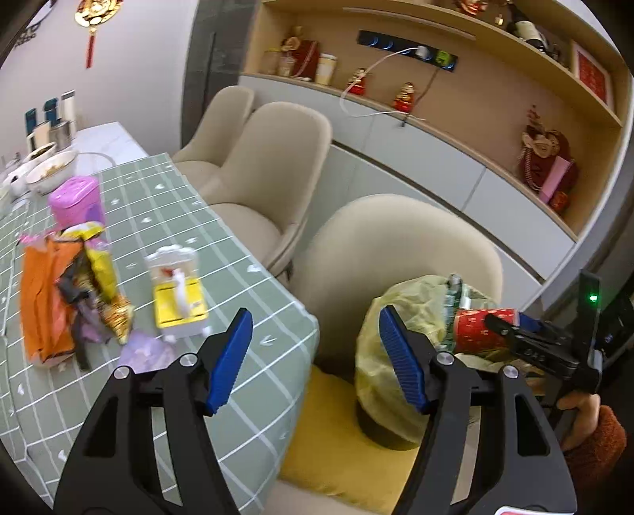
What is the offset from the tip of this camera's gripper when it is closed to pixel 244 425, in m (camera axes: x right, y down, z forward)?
(-0.065, 0.125, 0.045)

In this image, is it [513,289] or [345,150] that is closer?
[513,289]

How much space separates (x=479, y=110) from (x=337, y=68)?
0.728 meters

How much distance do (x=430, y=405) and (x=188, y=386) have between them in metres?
0.076

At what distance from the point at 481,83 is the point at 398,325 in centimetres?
110.8

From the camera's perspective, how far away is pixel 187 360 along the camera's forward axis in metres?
0.071

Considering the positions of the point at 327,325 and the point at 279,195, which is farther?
the point at 279,195

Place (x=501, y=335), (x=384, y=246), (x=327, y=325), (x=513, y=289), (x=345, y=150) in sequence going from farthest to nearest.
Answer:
(x=345, y=150), (x=513, y=289), (x=327, y=325), (x=384, y=246), (x=501, y=335)

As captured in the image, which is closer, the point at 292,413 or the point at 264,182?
the point at 292,413

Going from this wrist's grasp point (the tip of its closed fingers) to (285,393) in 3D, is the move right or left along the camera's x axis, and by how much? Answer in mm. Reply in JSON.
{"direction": "left", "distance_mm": 29}

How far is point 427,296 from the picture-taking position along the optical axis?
11.27 inches

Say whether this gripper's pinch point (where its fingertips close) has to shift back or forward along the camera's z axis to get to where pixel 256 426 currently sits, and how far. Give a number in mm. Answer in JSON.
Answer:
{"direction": "forward", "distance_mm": 48}

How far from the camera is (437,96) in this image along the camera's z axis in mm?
785

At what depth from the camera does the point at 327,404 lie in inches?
15.40

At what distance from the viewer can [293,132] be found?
2.531ft

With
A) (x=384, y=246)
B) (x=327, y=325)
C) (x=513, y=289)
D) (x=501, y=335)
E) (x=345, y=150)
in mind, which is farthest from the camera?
(x=345, y=150)

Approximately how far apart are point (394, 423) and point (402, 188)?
736 millimetres

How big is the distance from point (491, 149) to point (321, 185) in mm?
771

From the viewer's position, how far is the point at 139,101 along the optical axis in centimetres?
123.6

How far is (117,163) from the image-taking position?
0.448 metres

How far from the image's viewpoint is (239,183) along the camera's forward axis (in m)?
0.942

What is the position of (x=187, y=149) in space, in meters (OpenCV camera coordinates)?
(-0.729, -0.592, 1.164)

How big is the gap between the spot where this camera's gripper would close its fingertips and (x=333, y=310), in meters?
0.247

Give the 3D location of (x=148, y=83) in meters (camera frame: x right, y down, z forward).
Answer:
(-1.284, -1.305, 1.195)

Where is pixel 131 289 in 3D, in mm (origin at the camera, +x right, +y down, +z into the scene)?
(-231, 46, 241)

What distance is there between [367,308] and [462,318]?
0.163m

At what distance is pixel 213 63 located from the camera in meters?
1.128
